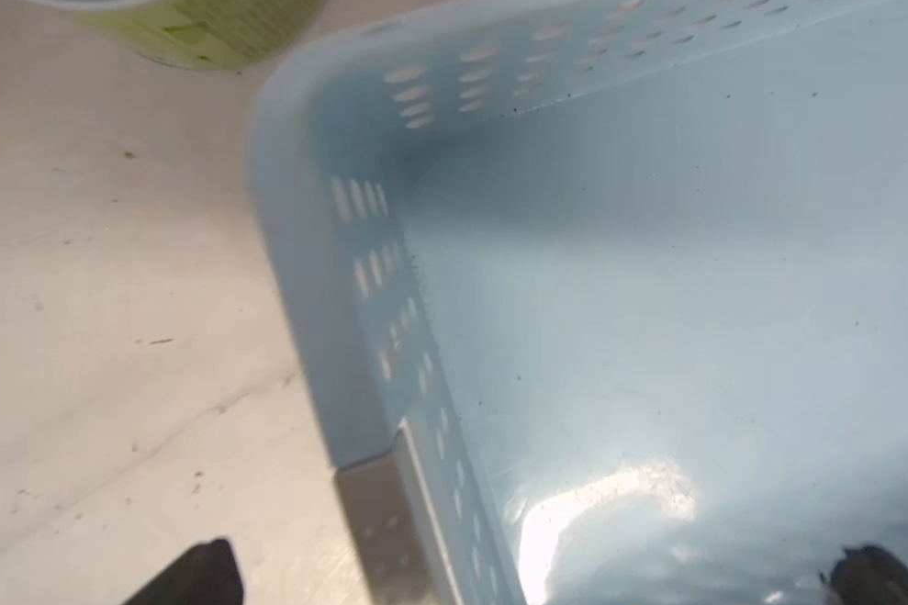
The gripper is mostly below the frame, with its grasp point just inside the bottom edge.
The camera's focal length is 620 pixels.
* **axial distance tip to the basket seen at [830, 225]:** 0.122 m
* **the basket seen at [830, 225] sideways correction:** right: 0.095 m
